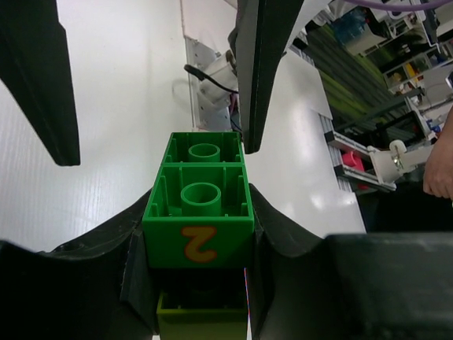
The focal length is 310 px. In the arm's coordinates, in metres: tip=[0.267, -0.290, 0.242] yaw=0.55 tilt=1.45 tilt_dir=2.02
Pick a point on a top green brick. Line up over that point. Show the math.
Top green brick: at (197, 226)
Where the gripper would land: (59, 264)
Error right in the image ≈ -0.032 m, ignoring height (the point only appears right of the landing spot because of the viewpoint)
Error up in the image ≈ -0.033 m, ignoring height (the point only appears above the landing spot because of the viewpoint)
Image right, in the arm's axes = (cos(yaw), sin(yaw)) = (cos(0.55), sin(0.55)) = (0.853, 0.523)
Image up, in the arm's axes = (-sin(yaw), cos(yaw)) = (-0.523, 0.853)
Move = error right × image right + error up × image up = -0.032 × (0.853, 0.523) + (-0.033) × (-0.523, 0.853) = (-0.010, -0.045) m
Target = tip + move = (0.267, -0.290) + (-0.010, -0.045) = (0.257, -0.335) m
Distance to move = √((-0.010)² + (-0.045)²) = 0.046 m
Lined up already (within 0.02 m)? 0.046 ≥ 0.02, so no
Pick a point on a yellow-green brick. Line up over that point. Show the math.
Yellow-green brick: at (202, 319)
Where the gripper would land: (59, 264)
Error right in the image ≈ -0.011 m, ignoring height (the point only appears right of the landing spot because of the viewpoint)
Error up in the image ≈ -0.056 m
Image right, in the arm's axes = (cos(yaw), sin(yaw)) = (cos(0.55), sin(0.55)) = (0.853, 0.523)
Image up, in the arm's axes = (-sin(yaw), cos(yaw)) = (-0.523, 0.853)
Move = error right × image right + error up × image up = -0.011 × (0.853, 0.523) + (-0.056) × (-0.523, 0.853) = (0.020, -0.054) m
Target = tip + move = (0.267, -0.290) + (0.020, -0.054) = (0.287, -0.344) m
Distance to move = √(0.020² + (-0.054)²) = 0.058 m
Lined up already (within 0.02 m)? 0.058 ≥ 0.02, so no
